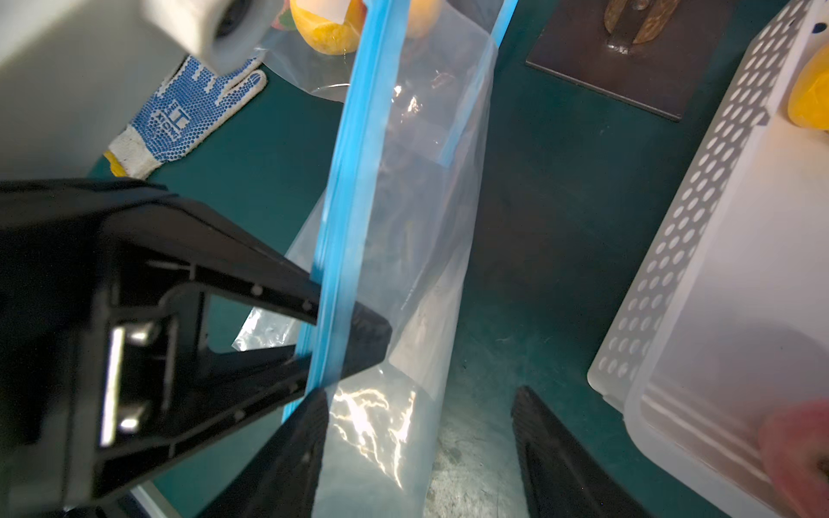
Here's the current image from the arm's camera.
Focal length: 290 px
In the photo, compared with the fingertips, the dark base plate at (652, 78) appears higher.
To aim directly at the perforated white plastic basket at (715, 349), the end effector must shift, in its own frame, down.
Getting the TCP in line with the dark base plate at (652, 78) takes 21.1 centimetres to the right and 9.6 centimetres up.
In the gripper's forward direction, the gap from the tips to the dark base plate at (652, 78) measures 23.3 centimetres.
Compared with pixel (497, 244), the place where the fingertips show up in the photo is lower.
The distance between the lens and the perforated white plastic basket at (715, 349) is 20.8 centimetres.
